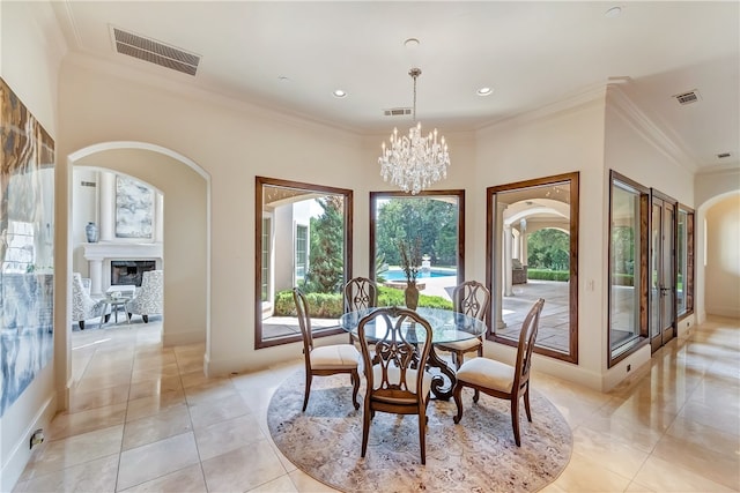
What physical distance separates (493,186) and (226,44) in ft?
11.6

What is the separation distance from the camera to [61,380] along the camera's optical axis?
9.37 feet

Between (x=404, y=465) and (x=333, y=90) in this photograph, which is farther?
(x=333, y=90)

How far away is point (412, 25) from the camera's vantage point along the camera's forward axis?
2.45 m

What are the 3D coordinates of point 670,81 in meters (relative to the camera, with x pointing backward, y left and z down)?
(-3.19, -3.03, -1.67)

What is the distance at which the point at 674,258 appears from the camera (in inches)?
218

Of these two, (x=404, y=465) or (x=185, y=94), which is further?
(x=185, y=94)

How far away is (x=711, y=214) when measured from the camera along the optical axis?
7.38 m

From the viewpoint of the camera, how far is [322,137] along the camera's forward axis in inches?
177

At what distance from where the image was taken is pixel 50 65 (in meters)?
2.60

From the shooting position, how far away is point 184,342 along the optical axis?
4.87m

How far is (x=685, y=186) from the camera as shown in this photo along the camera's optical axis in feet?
19.3

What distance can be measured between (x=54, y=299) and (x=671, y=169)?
27.2 ft

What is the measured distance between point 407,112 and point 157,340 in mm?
5138

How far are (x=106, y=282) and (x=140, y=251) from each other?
3.31 ft

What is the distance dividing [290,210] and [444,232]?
237 centimetres

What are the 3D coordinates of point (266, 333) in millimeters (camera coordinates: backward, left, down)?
(-4195, 1377, 1154)

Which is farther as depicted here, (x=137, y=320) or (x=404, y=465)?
(x=137, y=320)

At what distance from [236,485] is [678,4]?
440 cm

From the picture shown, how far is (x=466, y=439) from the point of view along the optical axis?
8.20 ft

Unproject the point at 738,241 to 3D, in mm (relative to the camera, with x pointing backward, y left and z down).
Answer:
(-7008, -8183, -103)

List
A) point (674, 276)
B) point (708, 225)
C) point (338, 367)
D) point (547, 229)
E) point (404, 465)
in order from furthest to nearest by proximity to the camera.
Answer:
point (708, 225)
point (674, 276)
point (547, 229)
point (338, 367)
point (404, 465)

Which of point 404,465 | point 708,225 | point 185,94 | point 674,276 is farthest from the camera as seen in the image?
point 708,225
